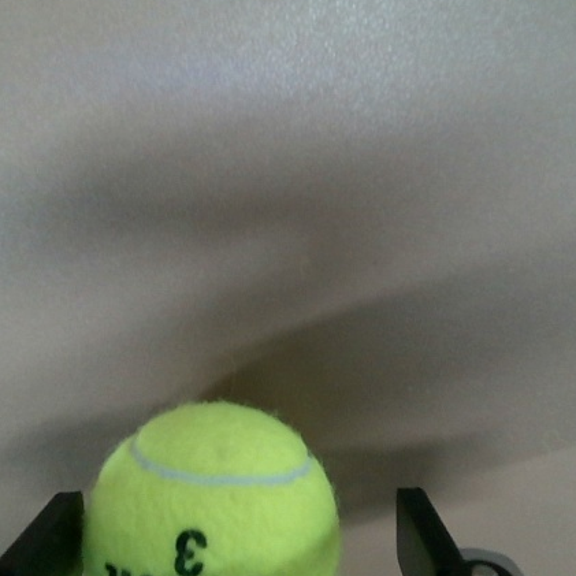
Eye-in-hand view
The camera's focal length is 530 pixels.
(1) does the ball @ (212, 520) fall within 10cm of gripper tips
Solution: yes
